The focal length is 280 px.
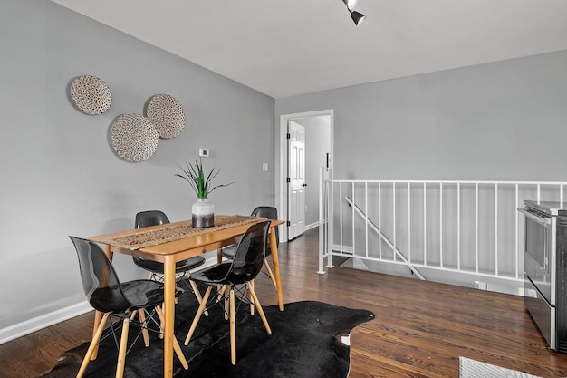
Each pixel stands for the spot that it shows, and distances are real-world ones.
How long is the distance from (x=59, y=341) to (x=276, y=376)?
1602 mm

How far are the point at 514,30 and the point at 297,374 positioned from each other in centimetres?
346

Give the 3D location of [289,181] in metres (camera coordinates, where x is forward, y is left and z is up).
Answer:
(4.94, -0.10, 0.13)

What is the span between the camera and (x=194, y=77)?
3.35 metres

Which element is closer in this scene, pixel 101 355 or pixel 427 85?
pixel 101 355

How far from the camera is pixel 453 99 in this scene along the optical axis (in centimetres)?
357

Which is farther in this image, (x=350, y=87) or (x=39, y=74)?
(x=350, y=87)

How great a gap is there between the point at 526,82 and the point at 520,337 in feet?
9.27

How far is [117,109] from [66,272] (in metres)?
1.49

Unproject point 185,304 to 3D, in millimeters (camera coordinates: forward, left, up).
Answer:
(2538, 900, -1050)

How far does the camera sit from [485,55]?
3.18 metres

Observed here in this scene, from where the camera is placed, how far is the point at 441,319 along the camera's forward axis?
2.26 meters

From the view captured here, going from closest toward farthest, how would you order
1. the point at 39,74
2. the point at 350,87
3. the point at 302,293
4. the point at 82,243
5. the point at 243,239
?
the point at 82,243
the point at 243,239
the point at 39,74
the point at 302,293
the point at 350,87

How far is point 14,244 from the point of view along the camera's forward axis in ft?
6.59

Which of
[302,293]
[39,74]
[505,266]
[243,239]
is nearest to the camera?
[243,239]

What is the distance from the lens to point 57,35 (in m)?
2.19

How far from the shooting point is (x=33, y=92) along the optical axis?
2.08m

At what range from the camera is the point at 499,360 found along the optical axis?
175cm

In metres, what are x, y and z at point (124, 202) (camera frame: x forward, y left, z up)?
(2.67, 1.53, -0.13)

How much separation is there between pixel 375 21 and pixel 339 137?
202 cm

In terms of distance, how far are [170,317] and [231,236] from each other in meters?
0.61

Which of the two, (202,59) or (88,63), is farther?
(202,59)

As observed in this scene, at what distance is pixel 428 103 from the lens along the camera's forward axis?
12.2 ft
